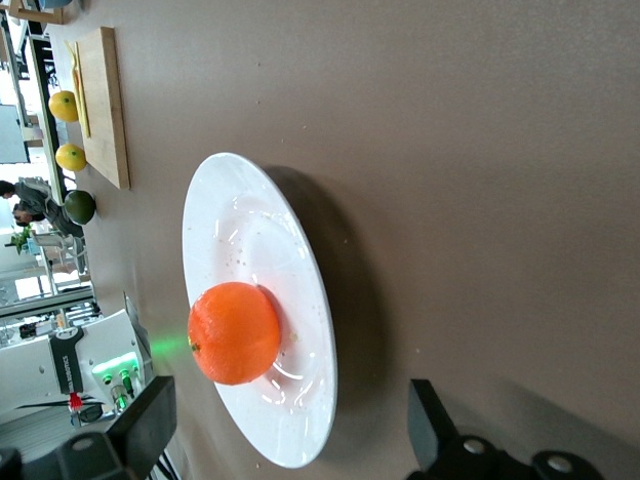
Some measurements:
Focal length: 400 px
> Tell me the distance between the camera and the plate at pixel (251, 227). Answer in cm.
approx. 30.8 cm
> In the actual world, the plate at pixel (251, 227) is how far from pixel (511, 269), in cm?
approx. 20.2 cm
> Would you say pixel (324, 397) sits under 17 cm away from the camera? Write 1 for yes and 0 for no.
0
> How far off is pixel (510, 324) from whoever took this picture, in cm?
approx. 15.7 cm
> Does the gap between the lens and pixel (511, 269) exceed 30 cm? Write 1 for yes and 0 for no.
0
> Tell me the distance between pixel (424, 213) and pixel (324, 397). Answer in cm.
approx. 11.8 cm
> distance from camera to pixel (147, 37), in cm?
approx. 45.8 cm
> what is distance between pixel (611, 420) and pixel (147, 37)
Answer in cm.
approx. 53.2 cm
